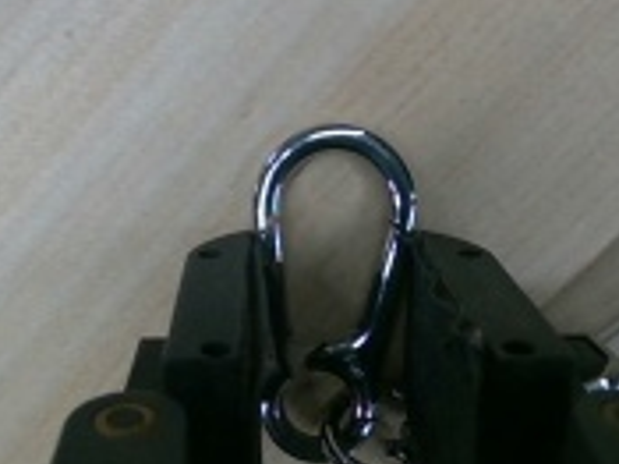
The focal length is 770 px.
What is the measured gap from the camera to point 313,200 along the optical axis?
10.8 centimetres

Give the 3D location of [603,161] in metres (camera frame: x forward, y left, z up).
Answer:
(0.106, -0.040, 0.010)

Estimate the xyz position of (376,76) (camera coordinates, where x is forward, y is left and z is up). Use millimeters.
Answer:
(104, -9, 21)

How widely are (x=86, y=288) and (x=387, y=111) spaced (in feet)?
0.164

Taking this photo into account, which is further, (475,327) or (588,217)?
(588,217)

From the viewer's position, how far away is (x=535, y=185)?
0.107 meters

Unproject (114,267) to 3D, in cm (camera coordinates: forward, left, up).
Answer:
(11.0, 2.8, -0.5)

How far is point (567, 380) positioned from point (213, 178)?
0.057 meters

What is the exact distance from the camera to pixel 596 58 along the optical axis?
0.340 feet

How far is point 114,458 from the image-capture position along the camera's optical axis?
0.061m

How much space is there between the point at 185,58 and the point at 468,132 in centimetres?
4.0

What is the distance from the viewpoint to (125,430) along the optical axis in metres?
0.065

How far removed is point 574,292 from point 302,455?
0.151 feet

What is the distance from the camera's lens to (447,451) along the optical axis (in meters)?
0.080

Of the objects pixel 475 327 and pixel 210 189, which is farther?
pixel 210 189

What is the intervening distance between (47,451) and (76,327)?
21 millimetres

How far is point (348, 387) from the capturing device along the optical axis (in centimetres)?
9.7

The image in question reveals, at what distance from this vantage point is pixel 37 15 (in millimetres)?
103

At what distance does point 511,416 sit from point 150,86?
0.212ft

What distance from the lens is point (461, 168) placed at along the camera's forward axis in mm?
107

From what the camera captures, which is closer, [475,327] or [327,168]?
[475,327]
